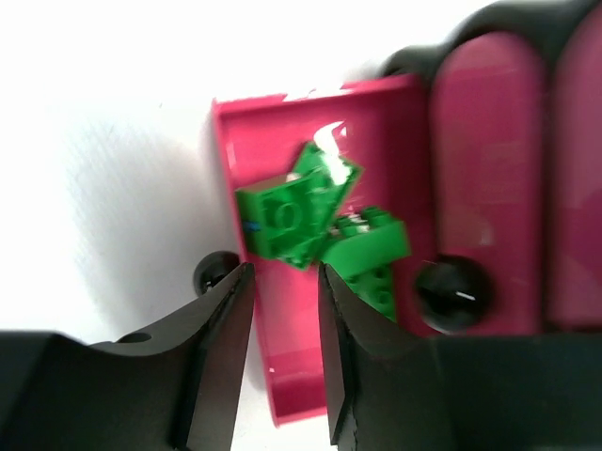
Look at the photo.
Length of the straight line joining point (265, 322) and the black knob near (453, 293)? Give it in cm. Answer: The straight-line distance between point (265, 322) and the black knob near (453, 293) is 12.4 cm.
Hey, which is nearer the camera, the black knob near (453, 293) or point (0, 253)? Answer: Of the black knob near (453, 293) and point (0, 253), the lower depth value goes to the black knob near (453, 293).
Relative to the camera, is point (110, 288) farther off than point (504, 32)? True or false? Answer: true
